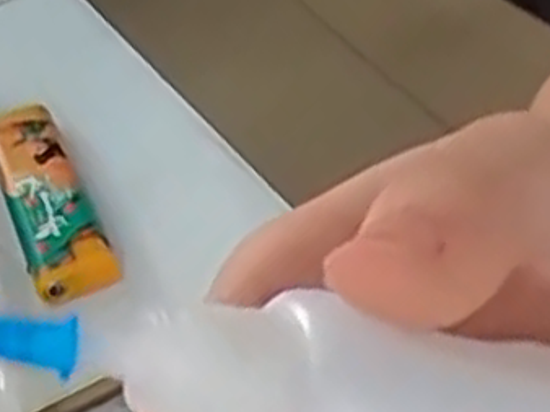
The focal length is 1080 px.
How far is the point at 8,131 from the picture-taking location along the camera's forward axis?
1.090 ft

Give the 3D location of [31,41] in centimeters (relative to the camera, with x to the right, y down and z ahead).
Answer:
(-8.8, -6.0, 39.3)

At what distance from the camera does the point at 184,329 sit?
126 millimetres

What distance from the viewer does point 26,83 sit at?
1.224ft

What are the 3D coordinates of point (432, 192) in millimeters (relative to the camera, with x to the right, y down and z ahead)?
(19, -1, 141)

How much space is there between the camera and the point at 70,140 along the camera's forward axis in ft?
1.088

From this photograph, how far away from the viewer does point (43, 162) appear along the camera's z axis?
321 millimetres

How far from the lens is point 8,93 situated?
368 mm

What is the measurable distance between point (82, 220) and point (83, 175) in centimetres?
2.3

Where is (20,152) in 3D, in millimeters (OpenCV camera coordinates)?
(-77, -17, 325)

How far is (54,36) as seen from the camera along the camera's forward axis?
0.397 m

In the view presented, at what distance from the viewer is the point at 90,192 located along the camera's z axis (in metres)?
0.312

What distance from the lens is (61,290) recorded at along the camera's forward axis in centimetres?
28.9
